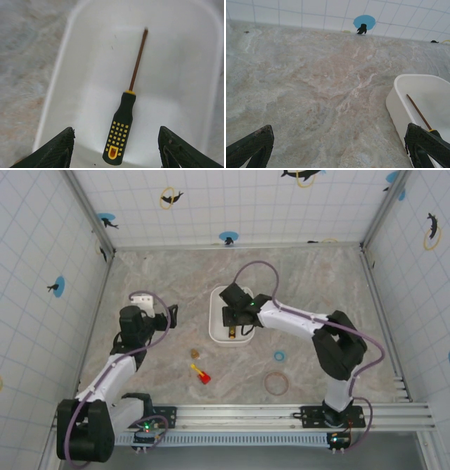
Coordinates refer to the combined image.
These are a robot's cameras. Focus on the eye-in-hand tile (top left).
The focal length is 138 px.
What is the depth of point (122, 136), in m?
0.166
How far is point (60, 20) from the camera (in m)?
0.242
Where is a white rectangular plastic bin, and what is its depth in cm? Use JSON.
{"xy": [98, 70], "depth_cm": 21.3}
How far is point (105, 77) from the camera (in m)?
0.209
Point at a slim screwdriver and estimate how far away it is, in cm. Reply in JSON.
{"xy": [129, 95], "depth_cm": 17.9}
